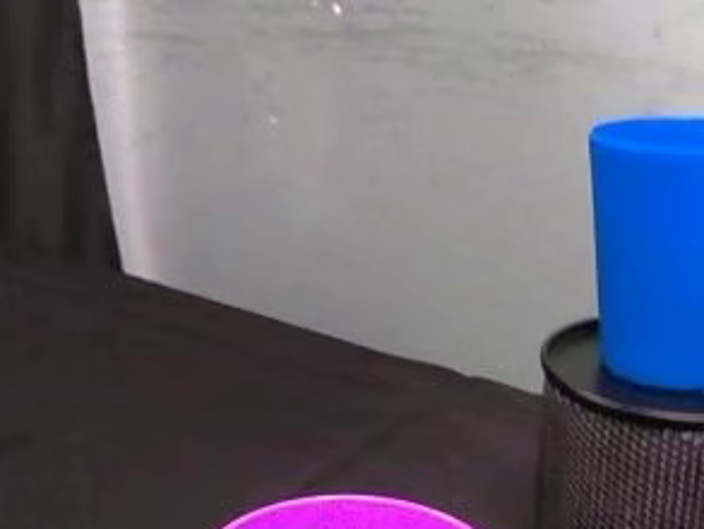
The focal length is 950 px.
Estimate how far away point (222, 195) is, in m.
1.068
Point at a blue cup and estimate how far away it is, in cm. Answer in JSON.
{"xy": [688, 186], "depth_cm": 28.2}
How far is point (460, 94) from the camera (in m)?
0.832
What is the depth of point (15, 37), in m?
1.007
